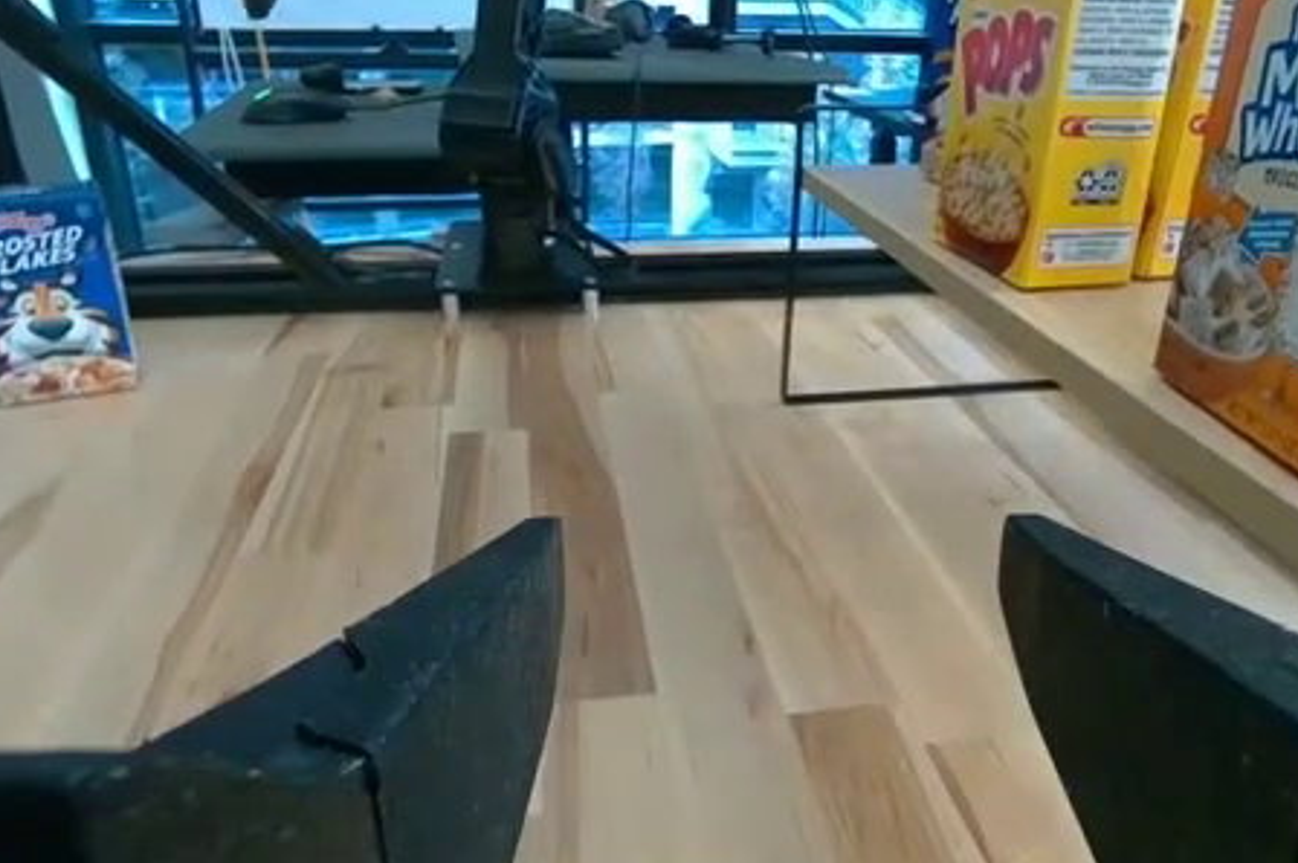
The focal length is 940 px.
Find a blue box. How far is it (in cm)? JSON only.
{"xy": [27, 233], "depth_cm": 52.7}
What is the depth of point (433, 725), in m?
0.068
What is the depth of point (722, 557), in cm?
43.4
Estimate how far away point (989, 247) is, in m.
0.344
